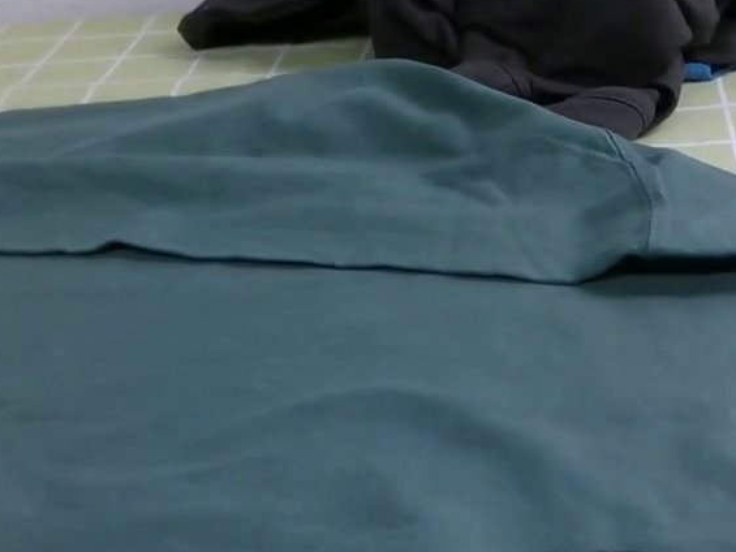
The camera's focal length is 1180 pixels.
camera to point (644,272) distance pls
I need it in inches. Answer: 17.4 in
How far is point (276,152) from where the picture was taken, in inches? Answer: 21.1 in
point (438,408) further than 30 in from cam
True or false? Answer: false
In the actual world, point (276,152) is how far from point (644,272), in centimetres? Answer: 18.1 cm
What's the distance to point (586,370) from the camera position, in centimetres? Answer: 39.7 cm
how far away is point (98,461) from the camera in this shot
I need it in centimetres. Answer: 39.8 cm
